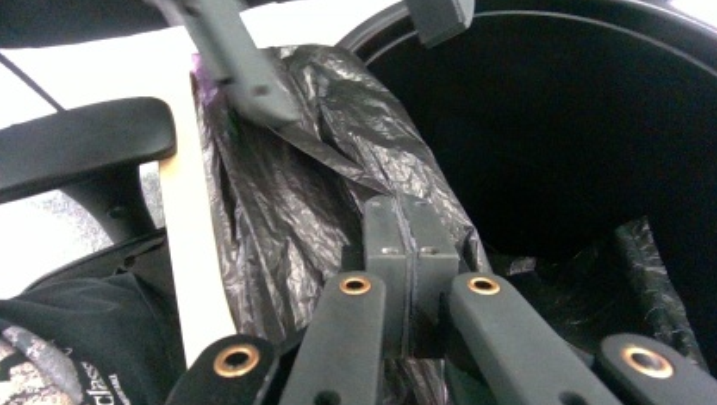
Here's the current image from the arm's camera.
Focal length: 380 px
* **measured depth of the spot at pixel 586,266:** 26.2 centimetres
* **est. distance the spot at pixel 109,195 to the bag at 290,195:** 45.3 centimetres
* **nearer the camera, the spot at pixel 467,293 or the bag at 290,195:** The spot at pixel 467,293
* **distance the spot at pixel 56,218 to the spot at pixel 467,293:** 136.4 centimetres
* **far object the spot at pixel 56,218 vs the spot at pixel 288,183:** The spot at pixel 56,218
